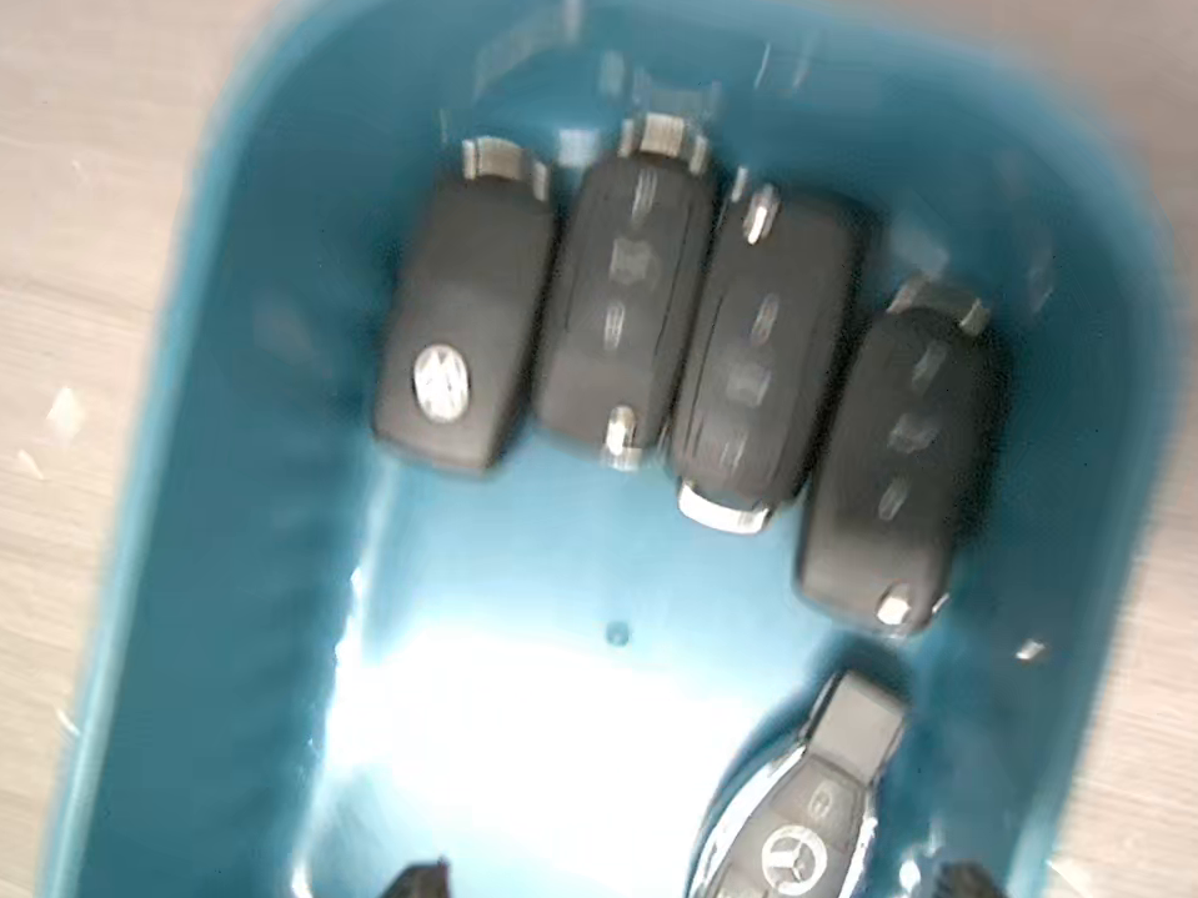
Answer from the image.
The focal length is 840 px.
width across the silver-edged car key located at 765,352 = 0.030 m
the chrome-edged car key located at 781,863 distance from lens = 0.185 m
